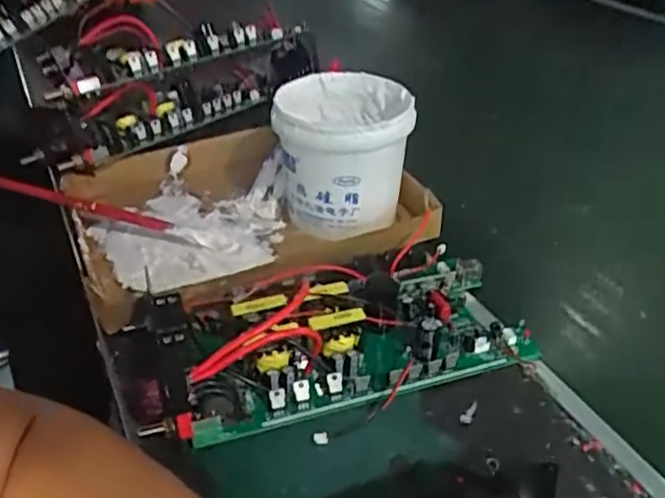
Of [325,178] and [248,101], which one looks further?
[248,101]

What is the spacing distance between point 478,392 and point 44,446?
0.282m

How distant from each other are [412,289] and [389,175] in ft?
0.393

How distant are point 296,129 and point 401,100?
0.377ft

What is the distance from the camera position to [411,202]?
0.632m

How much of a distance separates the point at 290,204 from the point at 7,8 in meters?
0.451

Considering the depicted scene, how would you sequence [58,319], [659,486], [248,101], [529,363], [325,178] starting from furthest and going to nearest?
1. [58,319]
2. [248,101]
3. [325,178]
4. [529,363]
5. [659,486]

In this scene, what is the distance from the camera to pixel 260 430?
429mm

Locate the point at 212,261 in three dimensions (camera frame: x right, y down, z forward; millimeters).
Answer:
(-105, 11, 565)

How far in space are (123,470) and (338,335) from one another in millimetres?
179

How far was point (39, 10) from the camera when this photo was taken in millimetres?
779

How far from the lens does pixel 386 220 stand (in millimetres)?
615

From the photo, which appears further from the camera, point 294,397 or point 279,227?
point 279,227

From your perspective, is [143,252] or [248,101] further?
[248,101]

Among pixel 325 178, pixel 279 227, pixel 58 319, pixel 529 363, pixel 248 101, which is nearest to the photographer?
pixel 529 363

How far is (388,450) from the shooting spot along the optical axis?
41.5 centimetres

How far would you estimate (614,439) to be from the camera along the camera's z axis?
1.398ft

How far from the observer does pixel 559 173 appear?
1052mm

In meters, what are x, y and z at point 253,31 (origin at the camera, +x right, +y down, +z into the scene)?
(-0.083, -0.226, 0.677)

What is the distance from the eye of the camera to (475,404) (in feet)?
1.477

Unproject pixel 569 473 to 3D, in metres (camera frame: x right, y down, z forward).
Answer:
(0.146, 0.138, 0.398)

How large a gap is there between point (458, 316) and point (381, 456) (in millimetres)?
144

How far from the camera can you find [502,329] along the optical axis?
1.618 feet
